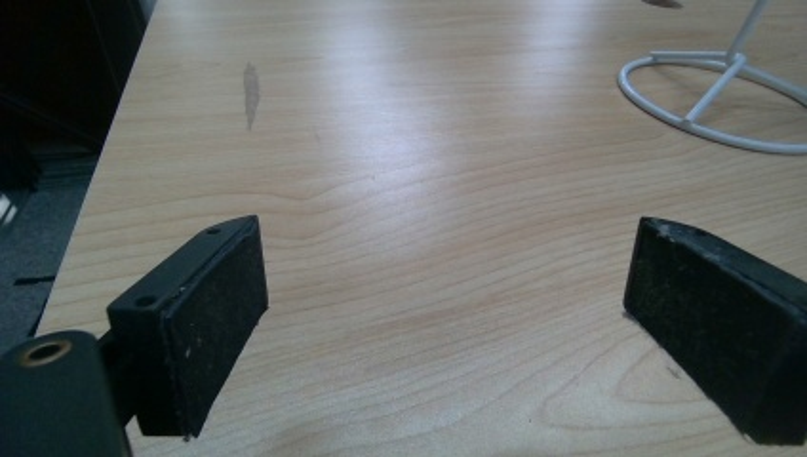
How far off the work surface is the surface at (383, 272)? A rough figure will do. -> 0 centimetres
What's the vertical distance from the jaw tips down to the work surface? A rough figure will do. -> 4 centimetres
